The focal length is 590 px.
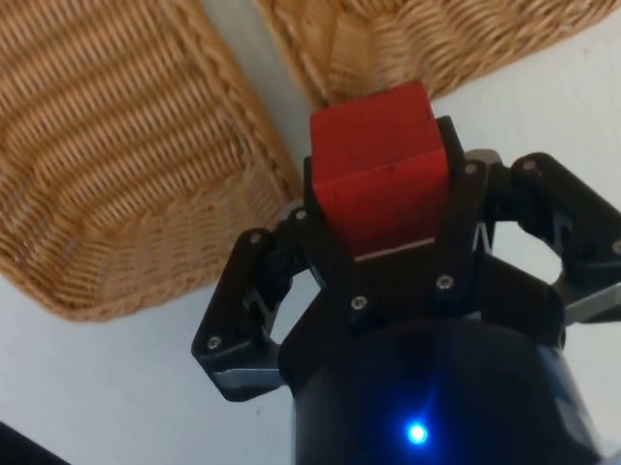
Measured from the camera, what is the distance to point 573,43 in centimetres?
34.3

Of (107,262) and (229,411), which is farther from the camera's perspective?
(229,411)

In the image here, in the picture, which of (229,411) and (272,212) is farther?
(229,411)

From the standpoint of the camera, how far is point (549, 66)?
352mm

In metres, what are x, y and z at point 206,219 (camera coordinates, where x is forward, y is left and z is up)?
(0.402, 0.072, 0.016)

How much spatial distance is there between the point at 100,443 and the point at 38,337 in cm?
16.8

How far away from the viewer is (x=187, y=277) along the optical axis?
38.1 cm

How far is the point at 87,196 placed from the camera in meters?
0.40

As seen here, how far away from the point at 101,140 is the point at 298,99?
127 mm

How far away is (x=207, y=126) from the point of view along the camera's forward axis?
0.37 meters

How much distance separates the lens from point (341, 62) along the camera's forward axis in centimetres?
31.0

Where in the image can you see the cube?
[376,164]

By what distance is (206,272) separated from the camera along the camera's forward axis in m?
0.38

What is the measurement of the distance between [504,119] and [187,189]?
0.21m

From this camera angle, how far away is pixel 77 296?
403 millimetres

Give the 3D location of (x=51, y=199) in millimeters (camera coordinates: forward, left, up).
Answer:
(403, 176, 30)

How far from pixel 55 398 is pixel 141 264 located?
23.9cm

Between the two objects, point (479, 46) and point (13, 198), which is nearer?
point (479, 46)
